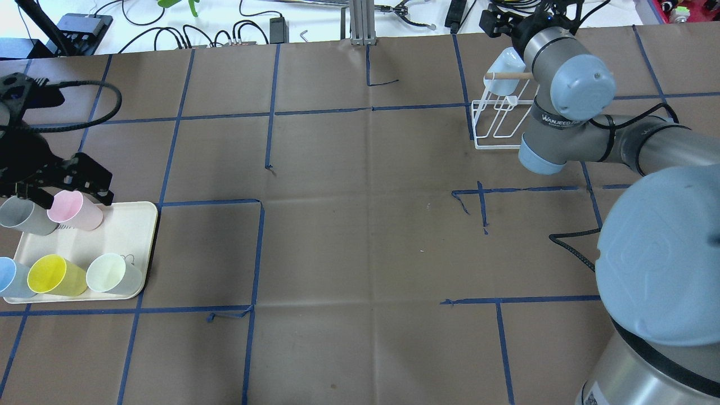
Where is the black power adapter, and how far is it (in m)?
(279, 31), 1.202 m
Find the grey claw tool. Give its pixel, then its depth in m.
(401, 9), 1.214 m
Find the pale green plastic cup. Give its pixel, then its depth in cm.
(109, 273), 80.7 cm
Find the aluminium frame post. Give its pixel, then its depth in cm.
(362, 12), 97.5 cm
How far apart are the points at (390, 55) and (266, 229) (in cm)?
56.3
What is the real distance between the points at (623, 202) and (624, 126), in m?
0.36
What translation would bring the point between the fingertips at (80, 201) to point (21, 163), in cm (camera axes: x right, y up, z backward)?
2.4, 4.4, 12.9
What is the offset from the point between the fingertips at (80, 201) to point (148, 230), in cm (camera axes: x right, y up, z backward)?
-5.6, -6.6, -29.2
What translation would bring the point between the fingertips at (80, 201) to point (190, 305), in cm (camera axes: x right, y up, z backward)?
7.1, -21.3, -21.8
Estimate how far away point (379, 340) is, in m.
0.76
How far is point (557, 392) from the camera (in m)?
0.71
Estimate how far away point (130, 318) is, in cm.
80.0
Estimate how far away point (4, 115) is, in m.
0.43
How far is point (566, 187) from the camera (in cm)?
86.8
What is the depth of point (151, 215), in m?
0.89
